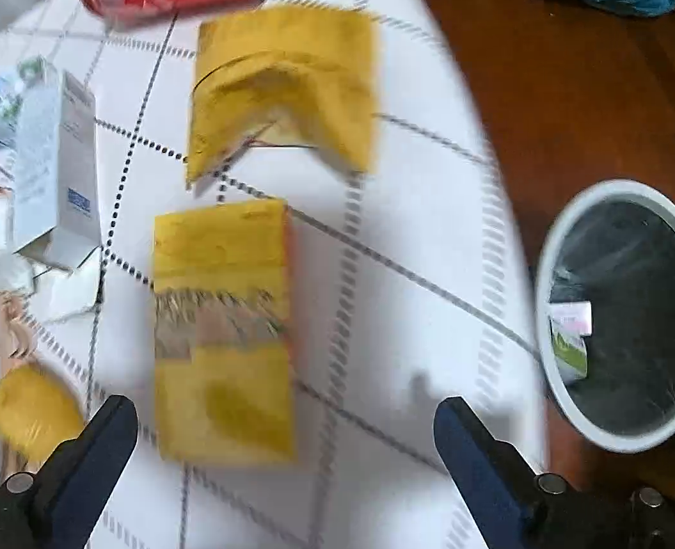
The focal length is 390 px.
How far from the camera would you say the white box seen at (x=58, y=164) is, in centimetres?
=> 14.0 cm.
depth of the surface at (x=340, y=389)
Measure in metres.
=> 0.139 m.
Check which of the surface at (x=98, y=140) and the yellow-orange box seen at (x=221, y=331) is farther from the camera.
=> The surface at (x=98, y=140).
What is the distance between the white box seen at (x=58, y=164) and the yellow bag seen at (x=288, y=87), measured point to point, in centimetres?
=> 11.1 cm.
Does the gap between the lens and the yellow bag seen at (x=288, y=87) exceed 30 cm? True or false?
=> False.
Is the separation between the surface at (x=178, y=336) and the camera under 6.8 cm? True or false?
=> False.
